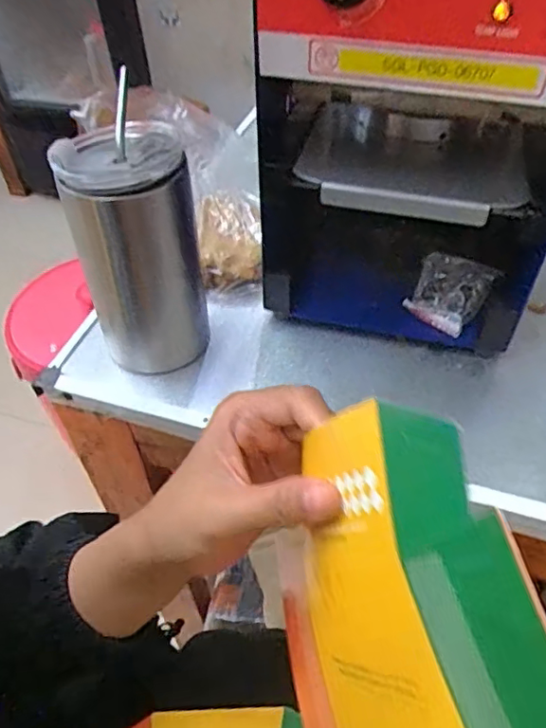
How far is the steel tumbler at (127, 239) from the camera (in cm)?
42.8
